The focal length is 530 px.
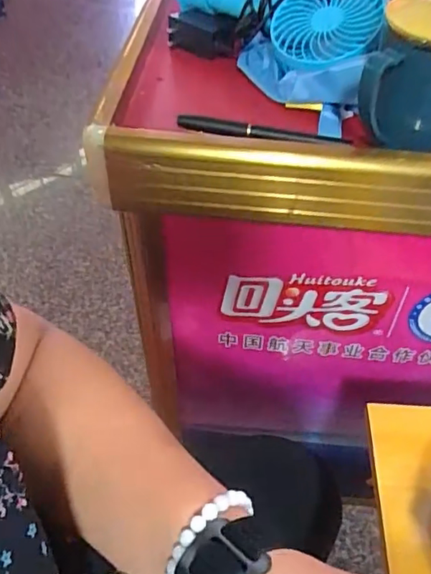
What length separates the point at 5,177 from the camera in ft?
4.995

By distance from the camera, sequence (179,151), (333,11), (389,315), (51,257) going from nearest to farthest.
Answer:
(179,151) → (333,11) → (389,315) → (51,257)

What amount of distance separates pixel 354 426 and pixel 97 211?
2.903 ft

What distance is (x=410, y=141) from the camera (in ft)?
1.395

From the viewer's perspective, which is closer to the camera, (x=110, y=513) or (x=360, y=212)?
(x=110, y=513)

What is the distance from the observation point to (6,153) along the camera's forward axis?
1490mm

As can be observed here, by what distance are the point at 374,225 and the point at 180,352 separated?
0.943ft

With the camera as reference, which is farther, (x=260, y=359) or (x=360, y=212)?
(x=260, y=359)

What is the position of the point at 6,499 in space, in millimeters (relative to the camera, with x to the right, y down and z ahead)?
(-88, 90, 227)

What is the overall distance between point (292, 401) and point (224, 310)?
197 millimetres

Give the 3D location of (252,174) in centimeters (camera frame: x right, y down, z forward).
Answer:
(2.9, -8.6, 41.1)

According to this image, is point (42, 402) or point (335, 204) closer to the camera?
point (42, 402)

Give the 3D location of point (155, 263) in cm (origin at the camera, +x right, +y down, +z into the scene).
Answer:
(-7.5, -2.9, 67.7)

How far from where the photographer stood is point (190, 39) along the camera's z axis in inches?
21.03

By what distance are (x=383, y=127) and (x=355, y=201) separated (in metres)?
0.063

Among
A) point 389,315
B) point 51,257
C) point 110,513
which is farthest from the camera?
point 51,257

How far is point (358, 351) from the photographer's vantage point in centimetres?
58.3

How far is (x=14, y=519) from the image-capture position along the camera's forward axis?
0.226 m

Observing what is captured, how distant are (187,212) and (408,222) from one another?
18.2 centimetres

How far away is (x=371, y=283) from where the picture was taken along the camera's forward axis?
1.666 ft

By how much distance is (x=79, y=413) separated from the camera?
11.85 inches

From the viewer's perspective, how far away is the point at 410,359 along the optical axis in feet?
1.916

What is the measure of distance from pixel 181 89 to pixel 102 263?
2.575 ft
